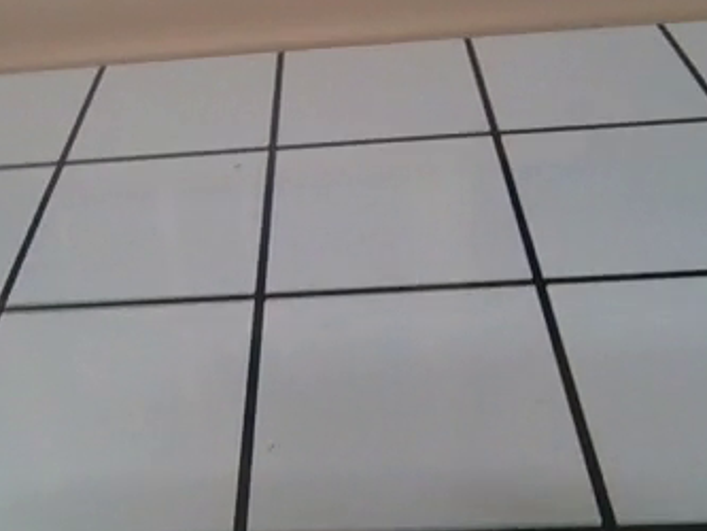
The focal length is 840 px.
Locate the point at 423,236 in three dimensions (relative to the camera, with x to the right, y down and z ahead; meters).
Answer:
(0.026, -0.011, 0.327)

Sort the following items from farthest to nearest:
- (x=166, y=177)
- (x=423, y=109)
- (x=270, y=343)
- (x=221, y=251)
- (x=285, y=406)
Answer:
(x=423, y=109) → (x=166, y=177) → (x=221, y=251) → (x=270, y=343) → (x=285, y=406)

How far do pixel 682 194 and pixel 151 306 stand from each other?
8.28 inches

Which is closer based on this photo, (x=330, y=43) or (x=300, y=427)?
(x=300, y=427)

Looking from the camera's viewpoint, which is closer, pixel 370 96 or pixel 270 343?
pixel 270 343

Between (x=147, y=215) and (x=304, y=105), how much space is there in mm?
106

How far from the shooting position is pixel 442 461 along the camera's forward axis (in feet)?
0.807

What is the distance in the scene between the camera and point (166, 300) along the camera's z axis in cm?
30.5

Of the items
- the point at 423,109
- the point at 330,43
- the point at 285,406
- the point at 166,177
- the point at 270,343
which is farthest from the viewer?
the point at 330,43

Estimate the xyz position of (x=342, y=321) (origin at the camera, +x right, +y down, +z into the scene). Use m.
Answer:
(-0.004, 0.020, 0.293)

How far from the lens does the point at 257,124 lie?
1.308 feet

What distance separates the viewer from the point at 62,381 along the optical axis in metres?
0.276

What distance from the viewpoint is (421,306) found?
0.297m

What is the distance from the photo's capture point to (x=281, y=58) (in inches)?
17.74

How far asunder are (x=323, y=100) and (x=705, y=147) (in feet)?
0.562

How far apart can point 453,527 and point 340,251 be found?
0.124 m

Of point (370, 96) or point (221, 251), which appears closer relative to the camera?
point (221, 251)

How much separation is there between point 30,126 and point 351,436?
10.04 inches

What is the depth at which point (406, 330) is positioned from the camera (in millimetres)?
288

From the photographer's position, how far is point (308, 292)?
306 mm

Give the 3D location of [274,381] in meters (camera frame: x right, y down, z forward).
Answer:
(-0.026, 0.038, 0.272)

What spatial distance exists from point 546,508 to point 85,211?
223mm

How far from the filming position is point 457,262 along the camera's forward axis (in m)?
0.315
